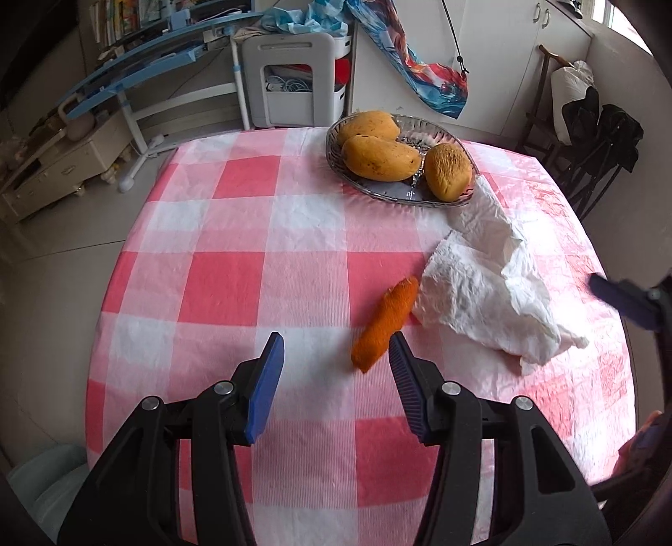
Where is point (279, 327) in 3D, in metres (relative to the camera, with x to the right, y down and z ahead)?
(-0.032, 0.031, 0.146)

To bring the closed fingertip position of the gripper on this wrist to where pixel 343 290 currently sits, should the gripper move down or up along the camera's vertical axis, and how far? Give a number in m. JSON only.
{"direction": "up", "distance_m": 0.024}

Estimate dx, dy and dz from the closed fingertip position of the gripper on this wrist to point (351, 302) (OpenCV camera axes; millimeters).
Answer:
(10, -17, 26)

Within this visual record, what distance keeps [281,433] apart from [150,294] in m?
0.13

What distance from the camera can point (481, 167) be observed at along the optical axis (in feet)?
0.78

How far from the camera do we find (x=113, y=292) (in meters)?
0.15

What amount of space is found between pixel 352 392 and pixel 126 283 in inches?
7.05

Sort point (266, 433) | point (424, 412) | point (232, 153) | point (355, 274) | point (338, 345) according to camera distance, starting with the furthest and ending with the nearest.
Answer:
point (232, 153) → point (355, 274) → point (338, 345) → point (266, 433) → point (424, 412)

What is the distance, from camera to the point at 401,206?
0.20m

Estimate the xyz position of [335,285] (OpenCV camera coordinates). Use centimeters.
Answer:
(0.1, 0.8, 16.1)

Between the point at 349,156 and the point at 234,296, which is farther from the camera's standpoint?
the point at 349,156

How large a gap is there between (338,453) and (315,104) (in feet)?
3.28

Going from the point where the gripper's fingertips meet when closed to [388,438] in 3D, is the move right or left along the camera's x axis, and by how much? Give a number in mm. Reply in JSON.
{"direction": "right", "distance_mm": 29}

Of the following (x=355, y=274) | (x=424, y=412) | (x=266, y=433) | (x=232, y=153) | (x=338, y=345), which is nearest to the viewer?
(x=424, y=412)

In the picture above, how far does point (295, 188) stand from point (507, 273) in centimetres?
17.0

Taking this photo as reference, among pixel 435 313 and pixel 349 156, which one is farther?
pixel 349 156

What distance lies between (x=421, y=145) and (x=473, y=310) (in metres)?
0.20

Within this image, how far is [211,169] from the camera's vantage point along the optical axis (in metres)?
0.21

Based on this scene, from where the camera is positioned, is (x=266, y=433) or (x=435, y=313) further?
(x=435, y=313)

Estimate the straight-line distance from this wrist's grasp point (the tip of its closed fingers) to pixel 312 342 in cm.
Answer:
1.8

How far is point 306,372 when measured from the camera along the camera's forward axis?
13.4 cm

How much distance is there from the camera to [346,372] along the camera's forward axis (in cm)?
13.5

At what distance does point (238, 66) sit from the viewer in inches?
27.13

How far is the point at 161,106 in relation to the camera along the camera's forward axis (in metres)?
0.76

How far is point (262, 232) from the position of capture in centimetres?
18.0

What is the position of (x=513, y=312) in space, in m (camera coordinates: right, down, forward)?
(0.098, 0.021, 0.115)

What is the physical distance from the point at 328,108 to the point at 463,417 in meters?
0.99
